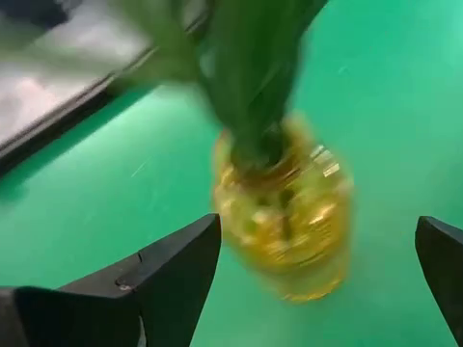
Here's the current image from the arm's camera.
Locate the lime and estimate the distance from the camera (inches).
I can't tell, because I don't see any lime.
How far does the yellow vase sit from the gripper fingertips (inches)?
0.8 inches
